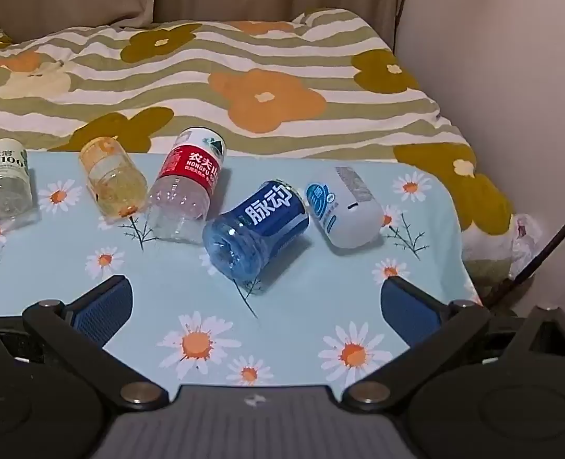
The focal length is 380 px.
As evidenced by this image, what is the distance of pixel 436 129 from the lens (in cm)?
82.4

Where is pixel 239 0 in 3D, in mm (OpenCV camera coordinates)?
(-157, -893, 1329)

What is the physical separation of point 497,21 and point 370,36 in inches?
18.20

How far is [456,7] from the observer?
95.1 centimetres

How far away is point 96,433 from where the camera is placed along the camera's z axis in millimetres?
47

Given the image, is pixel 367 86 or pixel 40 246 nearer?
pixel 40 246

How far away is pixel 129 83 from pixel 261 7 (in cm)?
73.1

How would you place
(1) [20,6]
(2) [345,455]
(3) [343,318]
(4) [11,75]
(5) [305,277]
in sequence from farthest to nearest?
(1) [20,6] > (4) [11,75] > (5) [305,277] > (3) [343,318] > (2) [345,455]

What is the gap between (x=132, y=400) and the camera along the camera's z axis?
0.188ft

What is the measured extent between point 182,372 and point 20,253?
8.81 inches

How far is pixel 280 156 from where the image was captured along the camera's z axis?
768 mm

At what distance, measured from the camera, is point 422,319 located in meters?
0.101

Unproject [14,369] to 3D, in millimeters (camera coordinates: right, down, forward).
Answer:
(-48, 27, 56)

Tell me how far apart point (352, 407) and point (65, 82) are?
115.9 cm

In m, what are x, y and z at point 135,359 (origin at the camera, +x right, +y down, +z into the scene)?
(-0.120, 0.112, 0.299)

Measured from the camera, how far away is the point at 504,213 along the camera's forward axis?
1.885 ft

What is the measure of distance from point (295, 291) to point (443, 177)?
1.179ft

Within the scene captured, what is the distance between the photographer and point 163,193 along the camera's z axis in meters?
0.358

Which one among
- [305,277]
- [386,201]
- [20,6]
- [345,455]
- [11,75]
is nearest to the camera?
[345,455]

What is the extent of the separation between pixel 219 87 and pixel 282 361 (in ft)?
2.435

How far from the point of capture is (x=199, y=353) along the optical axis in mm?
311

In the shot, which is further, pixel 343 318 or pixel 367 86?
pixel 367 86

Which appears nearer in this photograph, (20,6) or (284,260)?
(284,260)
